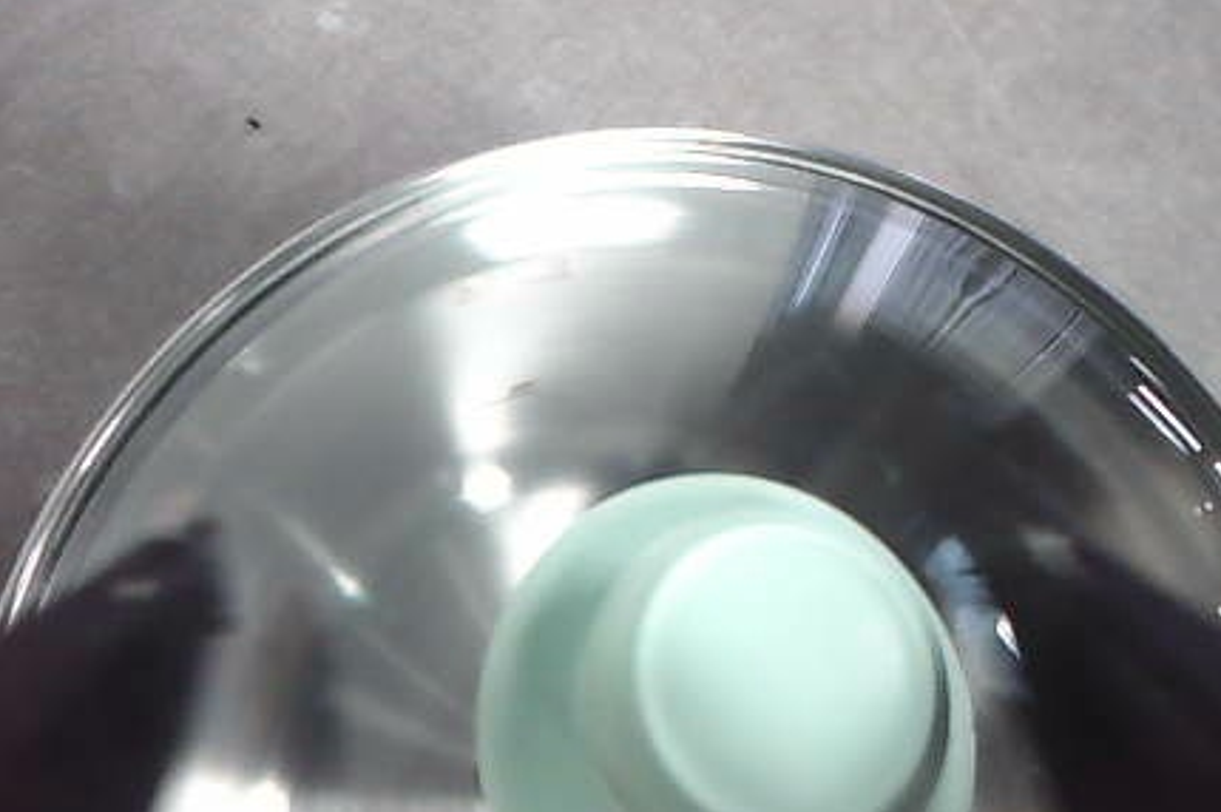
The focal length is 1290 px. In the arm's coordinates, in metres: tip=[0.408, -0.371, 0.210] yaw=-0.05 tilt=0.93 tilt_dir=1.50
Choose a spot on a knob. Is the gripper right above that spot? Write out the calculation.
Knob: at (725, 708)
Where the gripper would land: (616, 549)
Gap right in the image ≈ 0.009 m
Gap up in the image ≈ -0.016 m
Image right, in the arm's axes = (cos(yaw), sin(yaw)) = (cos(-0.05), sin(-0.05)) = (0.999, -0.050)
Image up, in the arm's axes = (-sin(yaw), cos(yaw)) = (0.050, 0.999)
Move = gap right × image right + gap up × image up = 0.009 × (0.999, -0.050) + (-0.016) × (0.050, 0.999) = (0.008, -0.016) m
Target = tip + move = (0.408, -0.371) + (0.008, -0.016) = (0.416, -0.387) m
Length of the move = √(0.008² + (-0.016)²) = 0.018 m
Lined up (within 0.02 m)? 0.018 < 0.02, so yes
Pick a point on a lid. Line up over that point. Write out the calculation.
Lid: at (529, 325)
Where the gripper would land: (616, 549)
Gap right in the image ≈ -0.010 m
Gap up in the image ≈ 0.039 m
Image right, in the arm's axes = (cos(yaw), sin(yaw)) = (cos(-0.05), sin(-0.05)) = (0.999, -0.050)
Image up, in the arm's axes = (-sin(yaw), cos(yaw)) = (0.050, 0.999)
Move = gap right × image right + gap up × image up = -0.010 × (0.999, -0.050) + 0.039 × (0.050, 0.999) = (-0.008, 0.039) m
Target = tip + move = (0.408, -0.371) + (-0.008, 0.039) = (0.400, -0.332) m
Length of the move = √((-0.008)² + 0.039²) = 0.040 m
Lined up already (within 0.02 m)? 0.040 ≥ 0.02, so no
